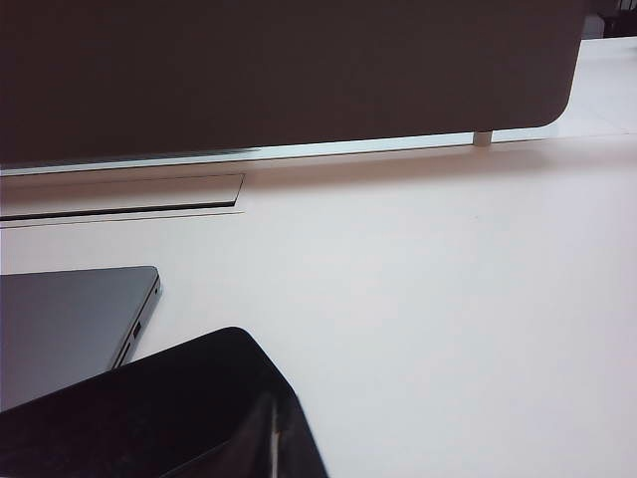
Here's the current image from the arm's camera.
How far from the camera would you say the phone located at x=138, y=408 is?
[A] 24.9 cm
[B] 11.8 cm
A

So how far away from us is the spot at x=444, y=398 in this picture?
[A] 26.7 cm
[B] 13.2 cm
A

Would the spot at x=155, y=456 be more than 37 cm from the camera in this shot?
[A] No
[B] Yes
A

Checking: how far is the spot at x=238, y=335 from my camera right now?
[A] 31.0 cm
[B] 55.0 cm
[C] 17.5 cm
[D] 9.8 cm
A

